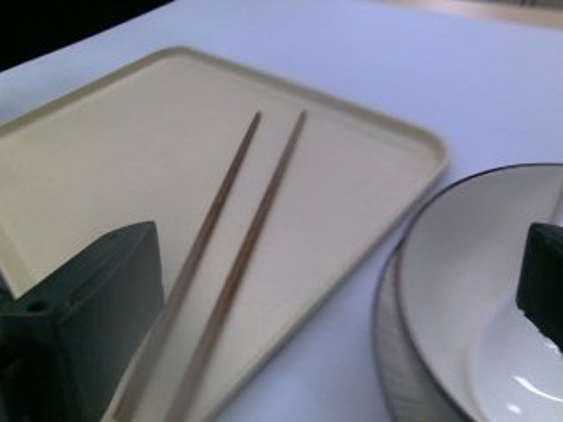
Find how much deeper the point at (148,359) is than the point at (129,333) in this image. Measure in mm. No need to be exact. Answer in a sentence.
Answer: The extra depth of the point at (148,359) over the point at (129,333) is 122 mm.
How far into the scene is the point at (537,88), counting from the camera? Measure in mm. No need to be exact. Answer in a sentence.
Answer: The camera is separated from the point at (537,88) by 301 mm.
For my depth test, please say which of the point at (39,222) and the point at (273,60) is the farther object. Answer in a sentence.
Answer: Between the point at (39,222) and the point at (273,60), the more distant from the lens is the point at (273,60).
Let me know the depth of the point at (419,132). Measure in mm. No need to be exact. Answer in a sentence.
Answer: Along the camera's viewing axis, the point at (419,132) is 274 mm out.
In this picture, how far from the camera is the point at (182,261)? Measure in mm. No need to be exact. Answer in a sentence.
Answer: The estimated depth of the point at (182,261) from the camera is 244 mm.
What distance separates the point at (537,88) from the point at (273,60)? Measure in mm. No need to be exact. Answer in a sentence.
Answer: A string stretched from the point at (537,88) to the point at (273,60) would measure 260 mm.
